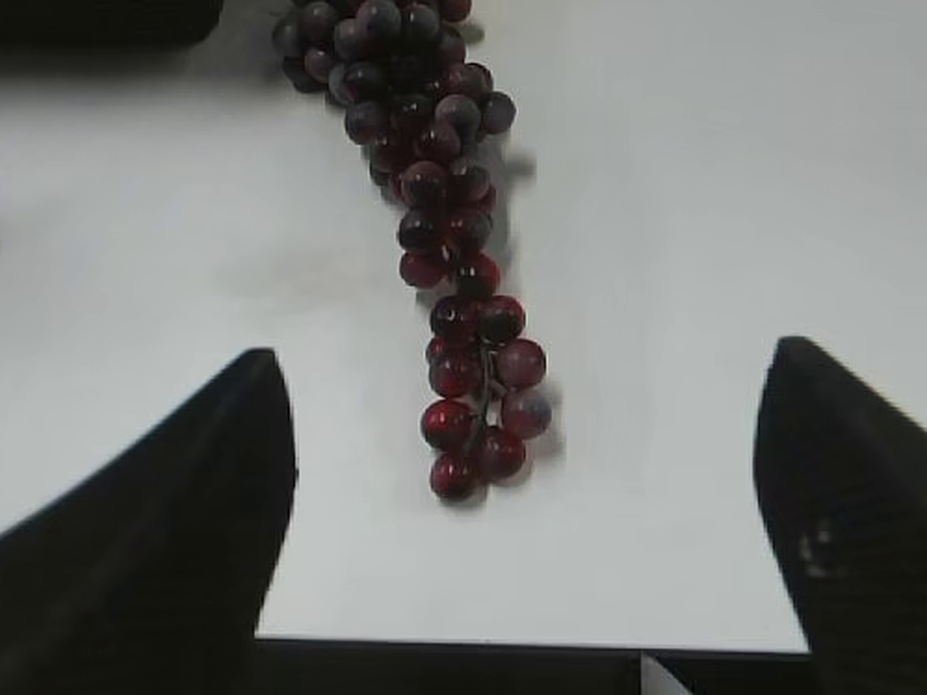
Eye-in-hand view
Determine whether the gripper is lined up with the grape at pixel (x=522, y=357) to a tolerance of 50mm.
no
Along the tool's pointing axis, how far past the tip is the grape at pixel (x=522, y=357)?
The grape at pixel (x=522, y=357): 0.208m.
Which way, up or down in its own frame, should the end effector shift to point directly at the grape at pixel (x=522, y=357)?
Move down.
